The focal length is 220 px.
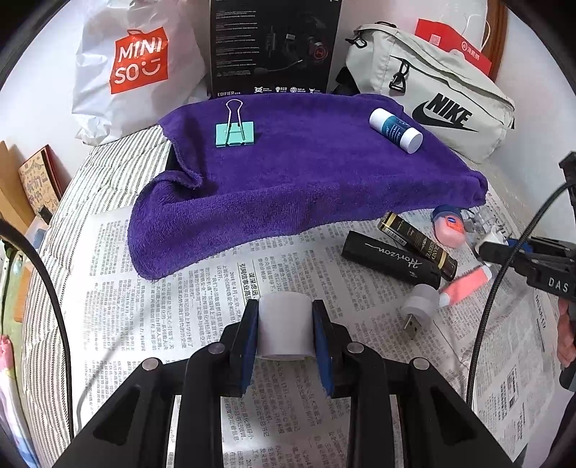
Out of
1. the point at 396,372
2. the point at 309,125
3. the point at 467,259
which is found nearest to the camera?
the point at 396,372

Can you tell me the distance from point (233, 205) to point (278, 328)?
75 mm

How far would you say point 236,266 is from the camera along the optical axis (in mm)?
143

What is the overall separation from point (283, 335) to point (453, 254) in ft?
0.576

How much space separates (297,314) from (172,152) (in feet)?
0.545

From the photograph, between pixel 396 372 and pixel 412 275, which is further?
pixel 412 275

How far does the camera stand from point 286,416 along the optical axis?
0.091m

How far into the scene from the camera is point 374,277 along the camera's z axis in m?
0.145

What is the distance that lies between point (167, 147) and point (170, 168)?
0.384ft

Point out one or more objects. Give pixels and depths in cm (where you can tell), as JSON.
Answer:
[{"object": "teal binder clip", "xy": [235, 132], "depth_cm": 21.1}, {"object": "grey USB light", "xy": [418, 310], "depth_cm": 11.1}, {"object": "purple towel", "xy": [306, 173], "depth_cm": 19.5}, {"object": "Miniso bag", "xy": [139, 65]}, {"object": "white cylinder", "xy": [284, 329], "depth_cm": 9.5}, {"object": "black headset box", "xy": [274, 47]}]

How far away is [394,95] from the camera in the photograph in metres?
0.276

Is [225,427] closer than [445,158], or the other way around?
[225,427]

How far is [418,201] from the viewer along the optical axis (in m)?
0.176

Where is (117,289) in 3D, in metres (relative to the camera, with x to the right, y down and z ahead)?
(-0.119, 0.028, 0.123)

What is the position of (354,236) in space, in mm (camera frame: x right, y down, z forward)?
(49, -10, 151)

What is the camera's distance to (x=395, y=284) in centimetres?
14.3

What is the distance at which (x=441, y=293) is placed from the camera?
0.433ft

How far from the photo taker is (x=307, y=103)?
0.861 feet
